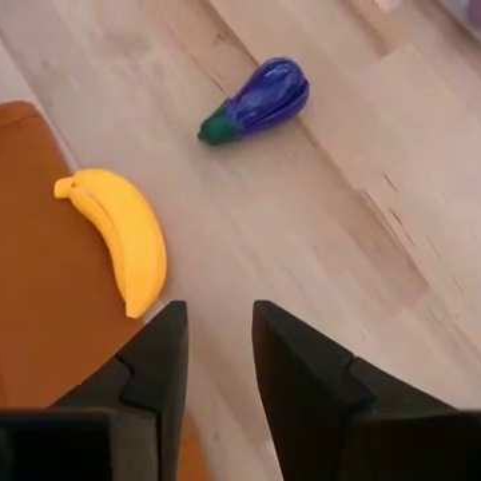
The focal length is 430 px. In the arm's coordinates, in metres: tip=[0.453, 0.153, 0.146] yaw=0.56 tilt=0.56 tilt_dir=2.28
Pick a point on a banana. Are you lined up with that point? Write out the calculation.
Banana: at (100, 193)
Where the gripper would land: (227, 324)
Error right in the image ≈ -0.073 m
Error up in the image ≈ 0.075 m
Image right, in the arm's axes = (cos(yaw), sin(yaw)) = (cos(0.56), sin(0.56)) = (0.847, 0.531)
Image up, in the arm's axes = (-sin(yaw), cos(yaw)) = (-0.531, 0.847)
Move = error right · image right + error up · image up = -0.073 · (0.847, 0.531) + 0.075 · (-0.531, 0.847) = (-0.102, 0.025) m
Goal = tip + move = (0.453, 0.153) + (-0.102, 0.025) = (0.351, 0.178) m
Distance to move = √((-0.102)² + 0.025²) = 0.105 m
Lined up (within 0.02 m)? 0.105 ≥ 0.02, so no
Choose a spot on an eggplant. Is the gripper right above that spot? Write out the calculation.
Eggplant: at (270, 100)
Where the gripper would land: (227, 324)
Error right in the image ≈ 0.029 m
Error up in the image ≈ 0.133 m
Image right, in the arm's axes = (cos(yaw), sin(yaw)) = (cos(0.56), sin(0.56)) = (0.847, 0.531)
Image up, in the arm's axes = (-sin(yaw), cos(yaw)) = (-0.531, 0.847)
Move = error right · image right + error up · image up = 0.029 · (0.847, 0.531) + 0.133 · (-0.531, 0.847) = (-0.046, 0.128) m
Goal = tip + move = (0.453, 0.153) + (-0.046, 0.128) = (0.407, 0.281) m
Distance to move = √((-0.046)² + 0.128²) = 0.136 m
Lined up (within 0.02 m)? 0.136 ≥ 0.02, so no
